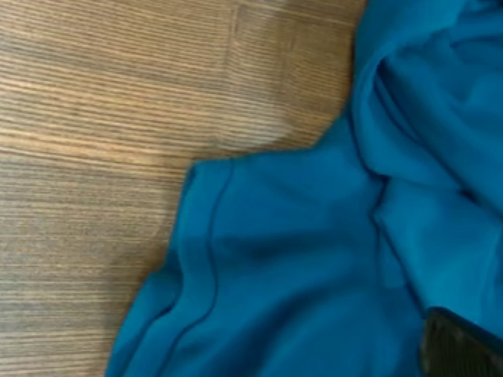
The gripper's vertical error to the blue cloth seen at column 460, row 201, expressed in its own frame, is 73 mm down.
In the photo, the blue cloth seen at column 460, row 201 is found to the right of the gripper.
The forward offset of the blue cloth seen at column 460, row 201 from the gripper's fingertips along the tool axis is 174 mm.
